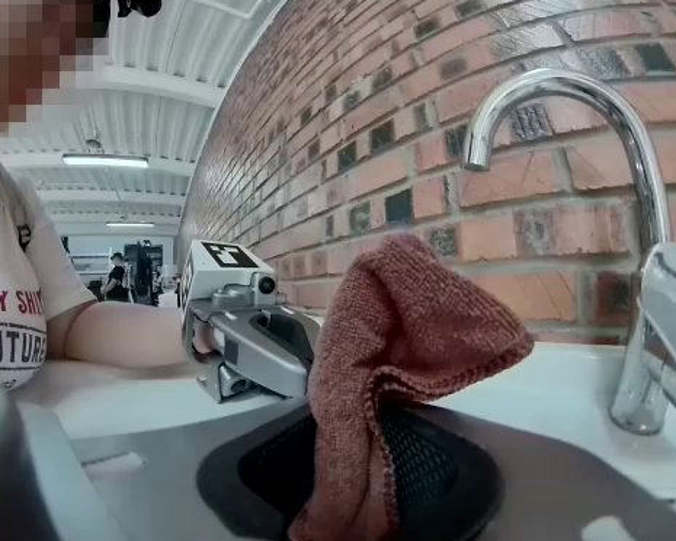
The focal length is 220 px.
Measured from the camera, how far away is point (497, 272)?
19.6cm

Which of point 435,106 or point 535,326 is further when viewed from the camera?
point 435,106

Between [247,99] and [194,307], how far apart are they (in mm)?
1240

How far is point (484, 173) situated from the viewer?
0.206 meters

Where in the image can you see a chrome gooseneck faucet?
[650, 210]

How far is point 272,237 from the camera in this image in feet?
1.937

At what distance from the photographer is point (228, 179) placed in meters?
1.017

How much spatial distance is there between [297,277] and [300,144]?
12.68 inches

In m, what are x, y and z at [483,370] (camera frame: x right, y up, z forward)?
(0.052, -0.036, 0.065)

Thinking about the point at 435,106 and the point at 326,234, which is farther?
the point at 326,234

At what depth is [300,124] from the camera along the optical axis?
1.681ft

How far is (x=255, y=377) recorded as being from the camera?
0.128 m

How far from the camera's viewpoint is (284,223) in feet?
1.780

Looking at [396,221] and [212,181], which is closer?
[396,221]

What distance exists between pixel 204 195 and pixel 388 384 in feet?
6.779

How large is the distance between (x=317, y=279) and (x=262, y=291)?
8.87 inches

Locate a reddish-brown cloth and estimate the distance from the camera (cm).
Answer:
(391,387), 7.7 cm

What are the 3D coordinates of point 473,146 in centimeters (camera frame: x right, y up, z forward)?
(9.8, 9.5, 13.5)

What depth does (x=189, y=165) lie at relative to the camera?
259.7 centimetres
